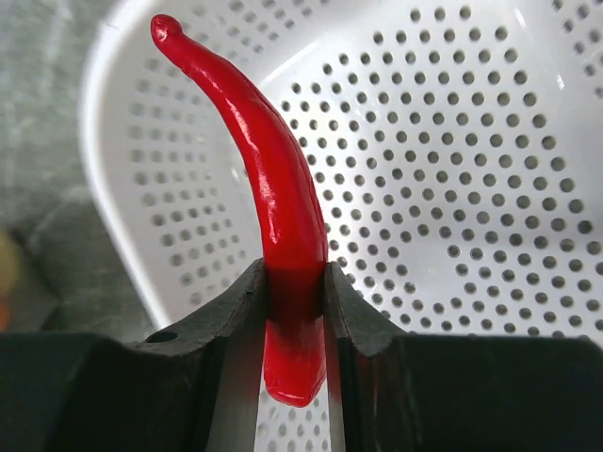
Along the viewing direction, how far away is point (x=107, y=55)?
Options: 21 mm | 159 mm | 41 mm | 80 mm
159 mm
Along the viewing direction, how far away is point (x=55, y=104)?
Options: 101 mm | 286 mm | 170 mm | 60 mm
286 mm
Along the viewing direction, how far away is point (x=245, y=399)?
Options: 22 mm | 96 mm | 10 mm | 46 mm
96 mm
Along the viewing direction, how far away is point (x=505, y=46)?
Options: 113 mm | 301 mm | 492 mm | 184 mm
184 mm
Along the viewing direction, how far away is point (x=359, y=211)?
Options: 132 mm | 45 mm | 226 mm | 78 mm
226 mm
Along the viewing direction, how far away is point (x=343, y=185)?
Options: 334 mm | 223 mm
223 mm
